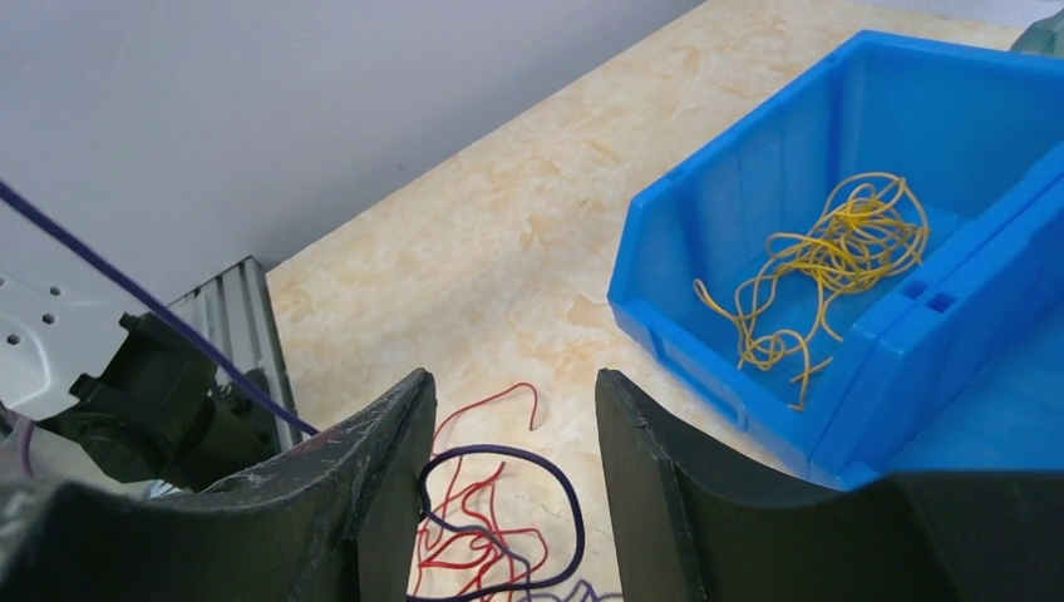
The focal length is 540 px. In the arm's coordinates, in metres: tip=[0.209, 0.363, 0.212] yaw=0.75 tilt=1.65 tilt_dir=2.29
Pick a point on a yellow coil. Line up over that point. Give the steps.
Yellow coil: at (862, 245)
Going straight down, the gripper lands at: (639, 599)
Offset right in the picture: about 0.170 m
Offset up in the picture: about 0.166 m
Picture right, in the arm's axes = (cos(yaw), sin(yaw)) = (cos(0.75), sin(0.75)) = (0.732, 0.682)
Picture up, in the arm's axes = (-sin(yaw), cos(yaw)) = (-0.682, 0.732)
Move = offset right * picture right + offset up * picture up = 0.170 * (0.732, 0.682) + 0.166 * (-0.682, 0.732) = (0.011, 0.237) m
New position = tip + move = (0.209, 0.363) + (0.011, 0.237) = (0.220, 0.600) m
Length of the move = sqrt(0.011^2 + 0.237^2) = 0.237 m
Lined up before moving (within 0.02 m)? 0.237 >= 0.02, so no
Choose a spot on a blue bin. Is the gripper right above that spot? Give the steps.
Blue bin: at (936, 112)
Going straight down, the gripper lands at: (639, 599)
Offset right in the picture: about 0.234 m
Offset up in the picture: about 0.226 m
Picture right, in the arm's axes = (cos(yaw), sin(yaw)) = (cos(0.75), sin(0.75)) = (0.732, 0.682)
Picture up, in the arm's axes = (-sin(yaw), cos(yaw)) = (-0.682, 0.732)
Move = offset right * picture right + offset up * picture up = 0.234 * (0.732, 0.682) + 0.226 * (-0.682, 0.732) = (0.017, 0.325) m
New position = tip + move = (0.209, 0.363) + (0.017, 0.325) = (0.226, 0.688) m
Length of the move = sqrt(0.017^2 + 0.325^2) = 0.325 m
Lined up (within 0.02 m)? 0.325 >= 0.02, so no
